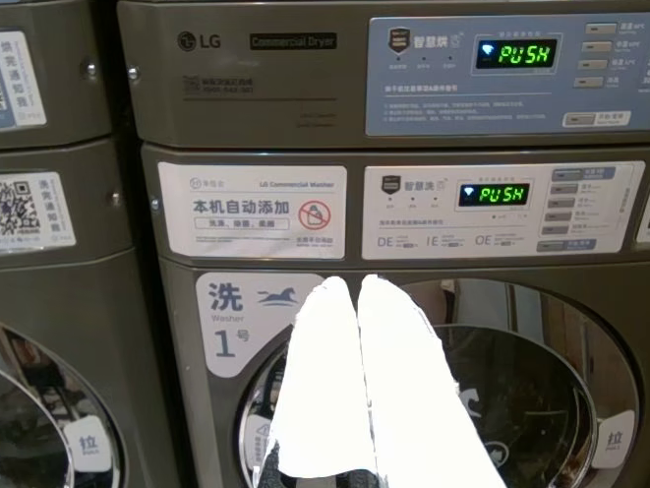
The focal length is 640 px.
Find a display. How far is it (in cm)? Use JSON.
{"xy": [502, 52], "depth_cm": 54.2}
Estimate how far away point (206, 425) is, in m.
0.834
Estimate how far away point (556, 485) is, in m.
0.884
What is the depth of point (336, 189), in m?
0.620
